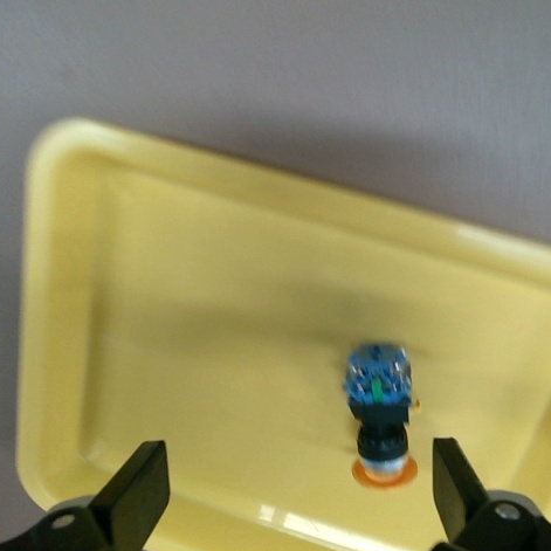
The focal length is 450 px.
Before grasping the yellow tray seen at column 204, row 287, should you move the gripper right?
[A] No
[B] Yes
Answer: [A] No
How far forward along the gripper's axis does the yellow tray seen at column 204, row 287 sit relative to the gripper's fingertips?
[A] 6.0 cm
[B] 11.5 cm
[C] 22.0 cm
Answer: [B] 11.5 cm
